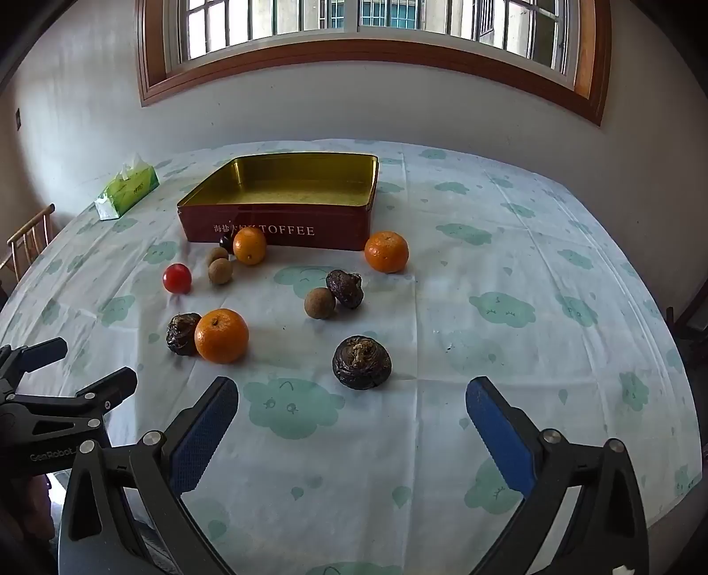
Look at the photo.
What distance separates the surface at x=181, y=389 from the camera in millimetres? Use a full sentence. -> Measured from the camera, the surface at x=181, y=389 is 170 mm away.
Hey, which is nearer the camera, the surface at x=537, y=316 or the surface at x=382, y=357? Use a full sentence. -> Comparing how far the surface at x=537, y=316 and the surface at x=382, y=357 are from the camera, the nearer is the surface at x=382, y=357.
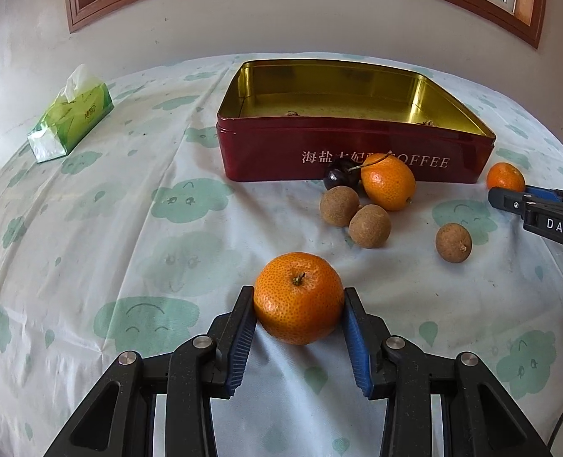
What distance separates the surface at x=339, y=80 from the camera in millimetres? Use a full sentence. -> Measured from the camera, the surface at x=339, y=80 is 283 mm away.
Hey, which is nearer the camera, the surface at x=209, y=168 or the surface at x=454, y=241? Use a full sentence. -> Comparing how far the surface at x=209, y=168 and the surface at x=454, y=241 are from the camera, the nearer is the surface at x=454, y=241.
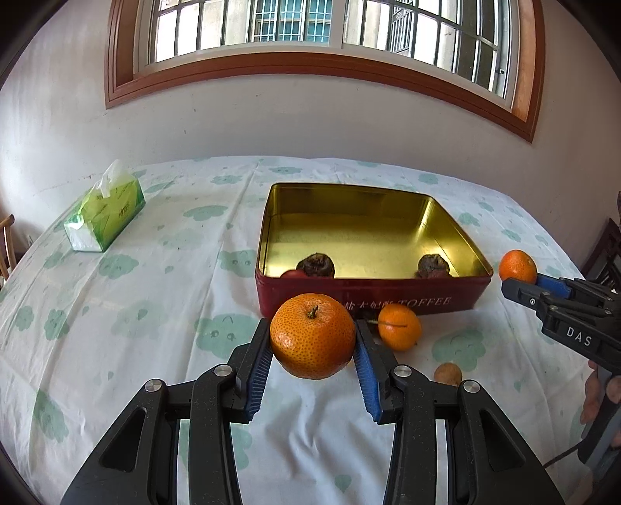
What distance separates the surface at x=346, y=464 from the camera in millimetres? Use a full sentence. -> Measured from the camera, the surface at x=346, y=464 is 115 mm away.
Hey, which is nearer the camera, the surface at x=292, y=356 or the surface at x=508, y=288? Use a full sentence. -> Comparing how far the surface at x=292, y=356 and the surface at x=508, y=288 are from the camera, the nearer is the surface at x=292, y=356.
